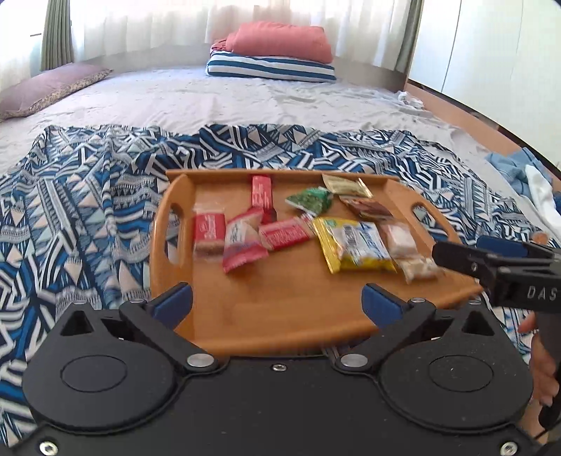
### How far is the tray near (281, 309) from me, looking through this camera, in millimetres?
about 220 mm

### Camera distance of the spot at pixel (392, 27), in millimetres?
about 1279 mm

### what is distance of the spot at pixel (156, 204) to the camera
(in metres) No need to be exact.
about 0.30 m

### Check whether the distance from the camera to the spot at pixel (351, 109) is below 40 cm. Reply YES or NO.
NO

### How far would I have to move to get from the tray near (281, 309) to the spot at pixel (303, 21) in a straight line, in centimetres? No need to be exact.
about 166 cm

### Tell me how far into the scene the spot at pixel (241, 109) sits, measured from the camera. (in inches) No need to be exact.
about 26 in

